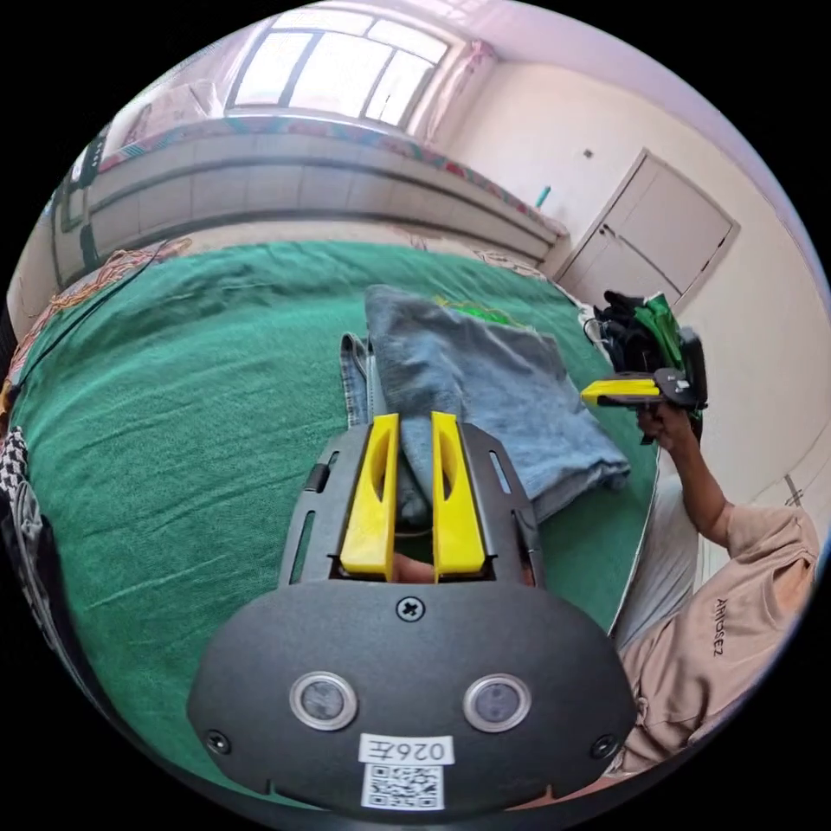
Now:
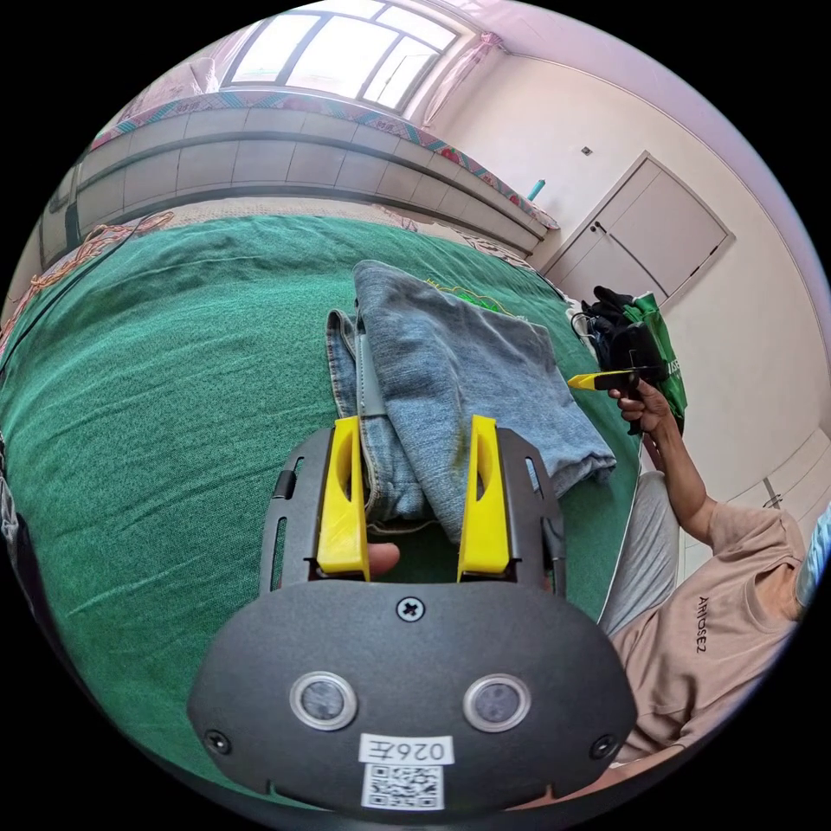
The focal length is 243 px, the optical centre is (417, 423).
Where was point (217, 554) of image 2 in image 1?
[241, 553]
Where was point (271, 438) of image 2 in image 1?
[291, 451]
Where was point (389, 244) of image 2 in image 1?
[398, 264]
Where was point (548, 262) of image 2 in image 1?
[560, 268]
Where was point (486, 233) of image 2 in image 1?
[496, 243]
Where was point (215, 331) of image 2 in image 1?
[238, 355]
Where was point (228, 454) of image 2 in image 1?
[253, 464]
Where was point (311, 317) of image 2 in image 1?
[326, 339]
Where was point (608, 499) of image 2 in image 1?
[623, 506]
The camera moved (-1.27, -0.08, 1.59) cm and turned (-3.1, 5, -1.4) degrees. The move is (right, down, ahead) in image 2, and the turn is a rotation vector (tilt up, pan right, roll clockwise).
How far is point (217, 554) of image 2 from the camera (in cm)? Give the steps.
Same point in image 1: (241, 553)
Lens distortion: too large to triangulate
Estimated depth ≈ 11.2 cm
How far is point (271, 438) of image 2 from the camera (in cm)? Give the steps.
Same point in image 1: (291, 451)
Lens distortion: too large to triangulate
Estimated depth ≈ 16.7 cm
